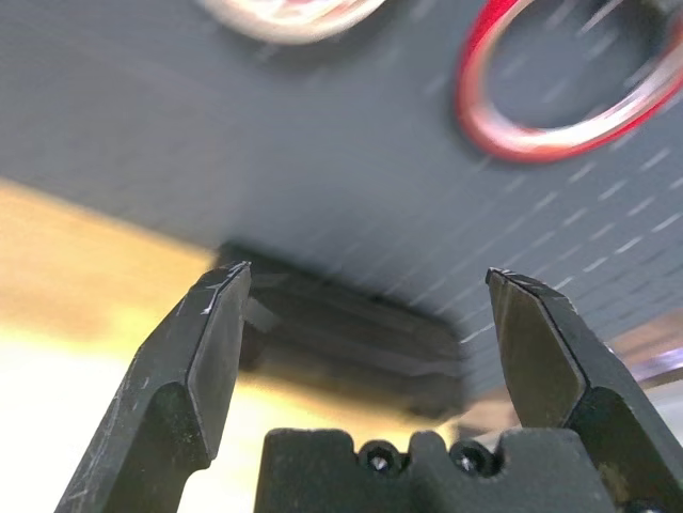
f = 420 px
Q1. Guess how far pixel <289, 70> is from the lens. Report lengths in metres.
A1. ~0.193 m

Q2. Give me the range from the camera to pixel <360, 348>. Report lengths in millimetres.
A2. ~293 mm

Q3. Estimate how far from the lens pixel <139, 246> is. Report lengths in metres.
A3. ~0.287 m

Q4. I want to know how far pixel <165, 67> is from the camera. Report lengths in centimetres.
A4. ~19.6 cm

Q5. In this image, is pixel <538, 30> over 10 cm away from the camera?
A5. Yep

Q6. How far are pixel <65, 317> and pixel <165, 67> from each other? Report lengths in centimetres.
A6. ~15.6 cm

